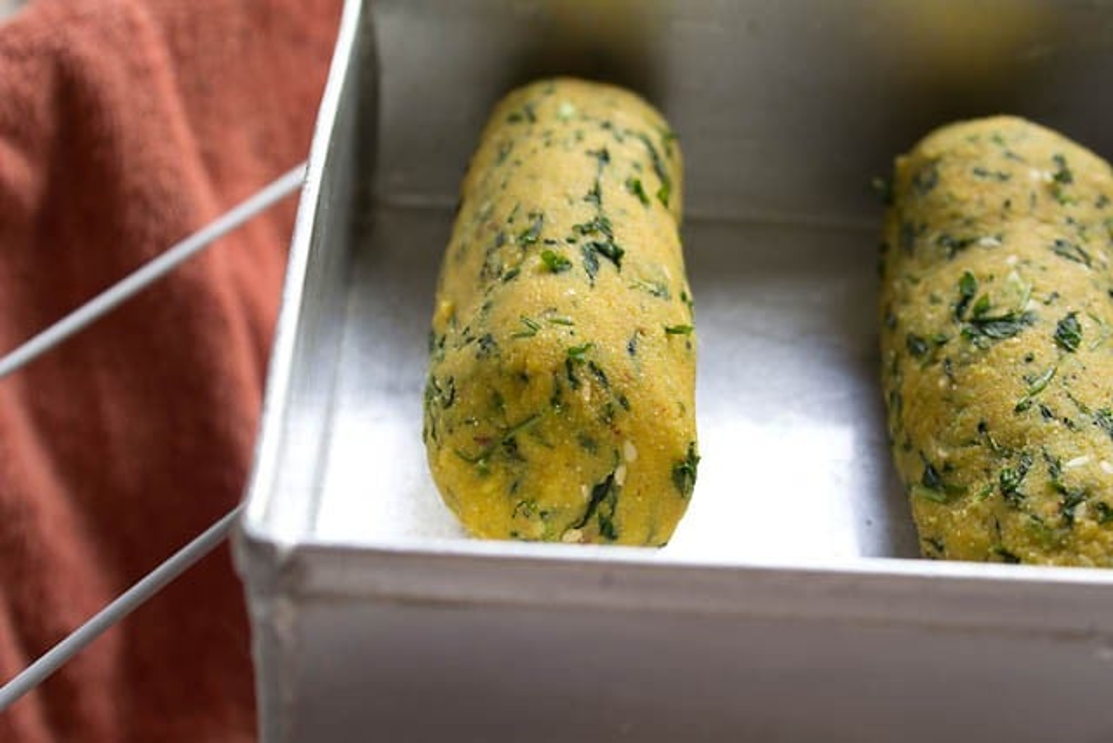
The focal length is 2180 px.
Am I right that the second dough roll @ (567, 326) is wider than 3 in? Return JSON.
=> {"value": false}
camera to the second dough roll @ (567, 326) distance pls
In inches, please. Return JSON.
=> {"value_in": 14}
